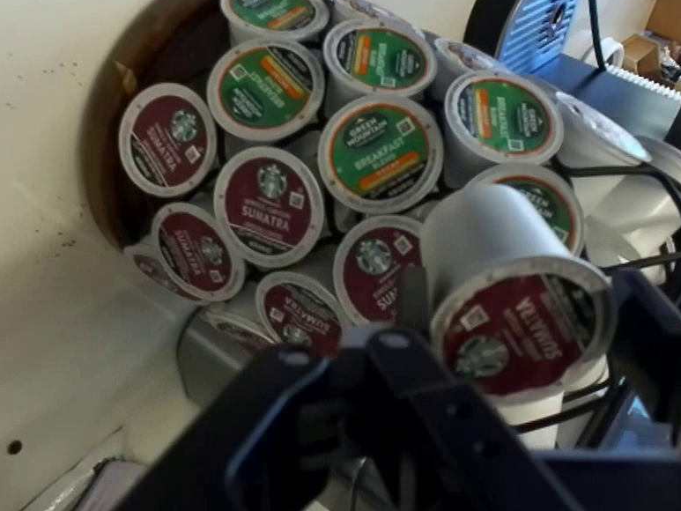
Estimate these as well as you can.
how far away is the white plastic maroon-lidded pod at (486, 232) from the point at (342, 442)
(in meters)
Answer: 0.065
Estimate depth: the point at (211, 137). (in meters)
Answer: 0.283
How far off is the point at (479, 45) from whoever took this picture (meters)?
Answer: 0.592
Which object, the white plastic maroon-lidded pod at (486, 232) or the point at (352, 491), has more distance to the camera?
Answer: point at (352, 491)
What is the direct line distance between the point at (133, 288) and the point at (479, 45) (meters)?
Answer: 0.382
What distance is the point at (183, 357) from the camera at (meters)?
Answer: 0.489
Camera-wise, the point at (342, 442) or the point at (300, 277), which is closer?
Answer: point at (342, 442)
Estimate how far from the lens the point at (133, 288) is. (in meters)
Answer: 0.409
